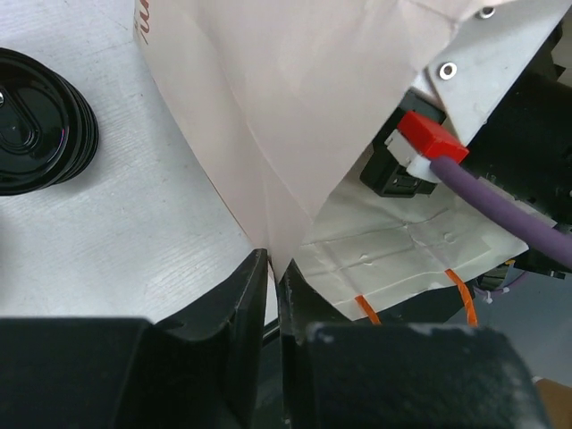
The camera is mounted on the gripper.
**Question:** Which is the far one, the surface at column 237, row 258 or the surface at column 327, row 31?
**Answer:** The surface at column 237, row 258

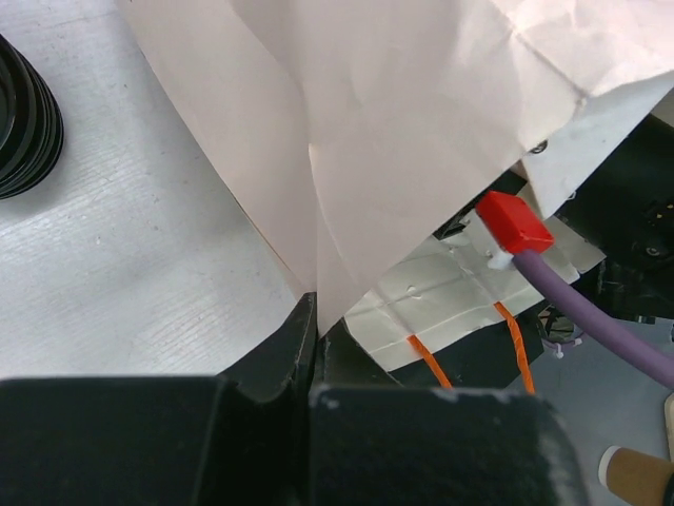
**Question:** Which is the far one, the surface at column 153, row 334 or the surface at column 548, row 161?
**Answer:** The surface at column 153, row 334

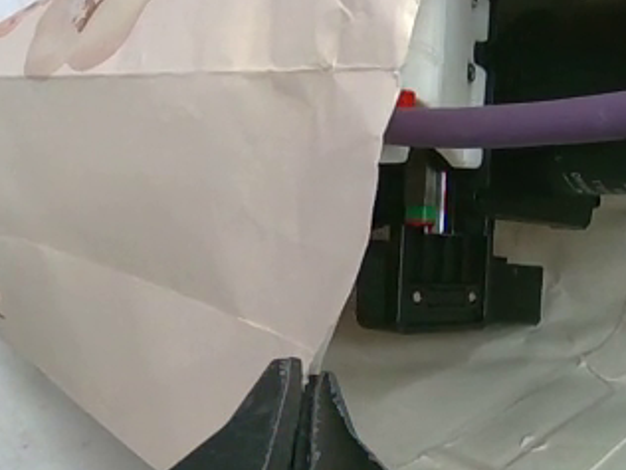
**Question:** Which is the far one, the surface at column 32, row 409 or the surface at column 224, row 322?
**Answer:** The surface at column 32, row 409

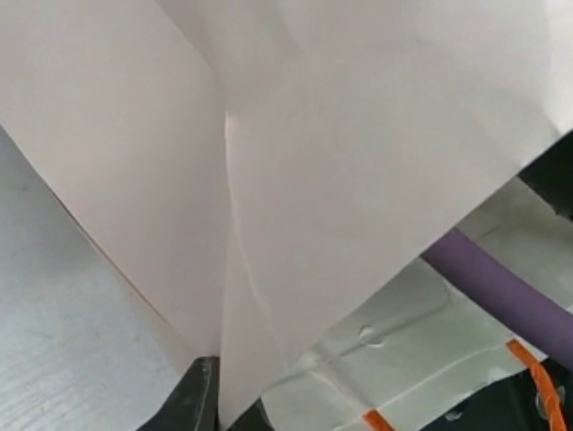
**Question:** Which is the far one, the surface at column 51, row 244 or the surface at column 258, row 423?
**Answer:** The surface at column 51, row 244

